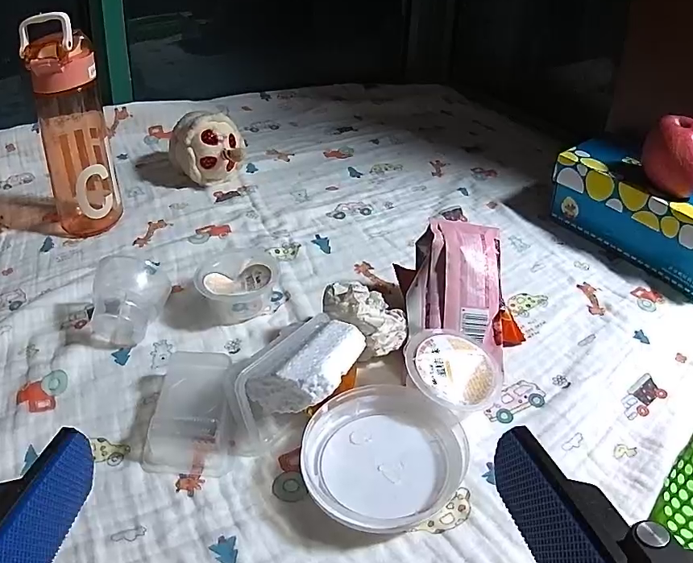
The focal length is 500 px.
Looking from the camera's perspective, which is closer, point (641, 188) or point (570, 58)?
point (641, 188)

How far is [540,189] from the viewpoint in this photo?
61.9 cm

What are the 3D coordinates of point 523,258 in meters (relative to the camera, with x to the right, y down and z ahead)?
(0.181, -0.023, 0.486)

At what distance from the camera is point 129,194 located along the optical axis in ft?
1.790

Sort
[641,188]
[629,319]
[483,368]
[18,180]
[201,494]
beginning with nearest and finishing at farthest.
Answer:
[201,494], [483,368], [629,319], [641,188], [18,180]

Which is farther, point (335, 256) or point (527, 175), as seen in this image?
point (527, 175)

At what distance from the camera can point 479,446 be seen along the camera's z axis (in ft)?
1.003

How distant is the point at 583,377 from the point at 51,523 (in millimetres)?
369

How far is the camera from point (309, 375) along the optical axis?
0.263 metres

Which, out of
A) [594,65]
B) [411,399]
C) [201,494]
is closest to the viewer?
[201,494]

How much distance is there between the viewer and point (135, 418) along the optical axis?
0.997 feet

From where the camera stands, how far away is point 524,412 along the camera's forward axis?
0.330 metres

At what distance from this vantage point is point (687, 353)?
0.374 m

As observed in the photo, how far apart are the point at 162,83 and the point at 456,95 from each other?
54.9 cm

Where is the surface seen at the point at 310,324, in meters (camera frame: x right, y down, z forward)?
(-0.022, 0.027, 0.312)

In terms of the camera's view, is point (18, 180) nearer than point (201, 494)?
No

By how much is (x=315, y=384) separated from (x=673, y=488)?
262mm

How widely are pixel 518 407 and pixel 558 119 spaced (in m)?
0.651

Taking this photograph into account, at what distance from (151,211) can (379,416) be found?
0.358 meters

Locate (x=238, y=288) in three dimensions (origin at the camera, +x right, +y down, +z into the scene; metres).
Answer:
(-0.085, 0.006, 0.389)

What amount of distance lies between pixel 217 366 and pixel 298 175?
13.65 inches

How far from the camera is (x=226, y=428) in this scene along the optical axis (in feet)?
0.912

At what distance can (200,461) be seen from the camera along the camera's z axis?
28.1 cm
